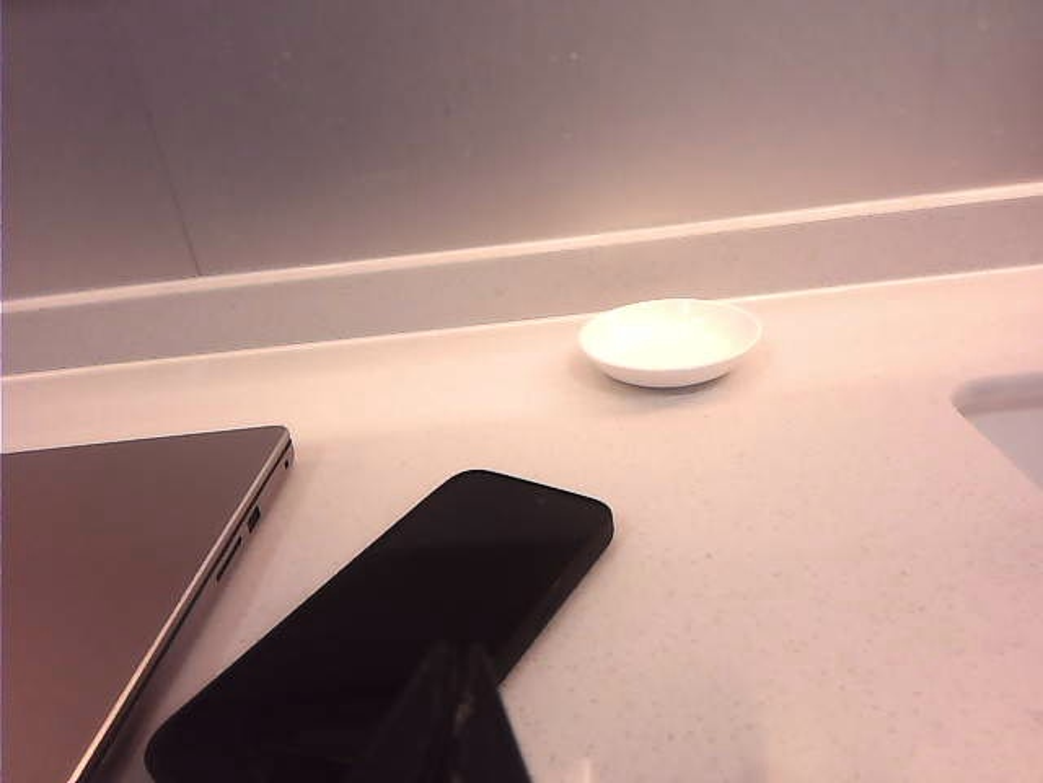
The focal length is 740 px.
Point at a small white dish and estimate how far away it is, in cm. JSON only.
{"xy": [670, 341], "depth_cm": 44.6}
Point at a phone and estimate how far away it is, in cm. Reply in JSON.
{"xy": [408, 628], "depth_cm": 24.9}
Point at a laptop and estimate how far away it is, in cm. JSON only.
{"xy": [114, 555], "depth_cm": 28.6}
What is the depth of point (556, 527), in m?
0.29
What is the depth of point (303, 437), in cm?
40.4
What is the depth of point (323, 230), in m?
0.51
